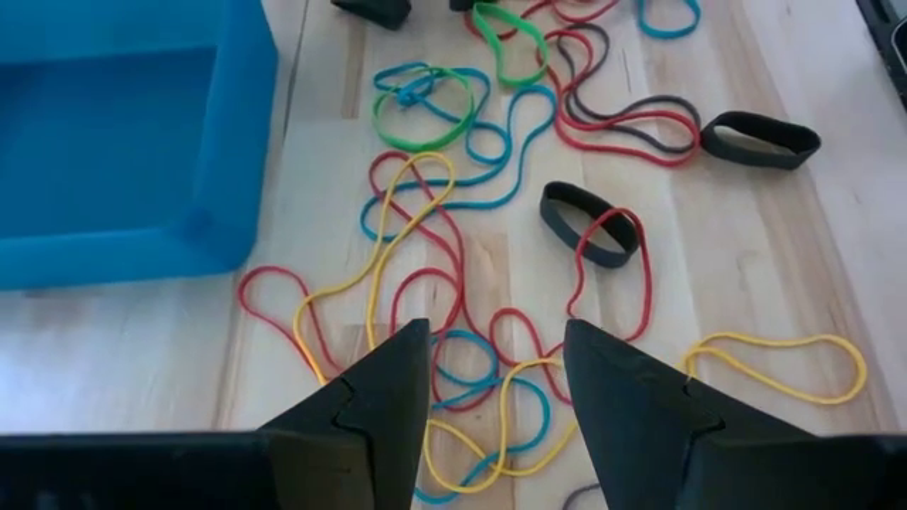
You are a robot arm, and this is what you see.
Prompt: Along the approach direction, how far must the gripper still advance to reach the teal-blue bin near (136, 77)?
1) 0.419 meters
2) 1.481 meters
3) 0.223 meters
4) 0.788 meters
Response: 3

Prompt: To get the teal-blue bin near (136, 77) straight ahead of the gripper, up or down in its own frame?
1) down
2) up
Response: 2

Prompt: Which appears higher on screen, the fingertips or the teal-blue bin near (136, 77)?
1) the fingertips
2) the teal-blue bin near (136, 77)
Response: 2

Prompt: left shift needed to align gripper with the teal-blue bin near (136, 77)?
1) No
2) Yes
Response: 2

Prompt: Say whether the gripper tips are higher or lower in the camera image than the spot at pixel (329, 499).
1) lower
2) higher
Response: 2

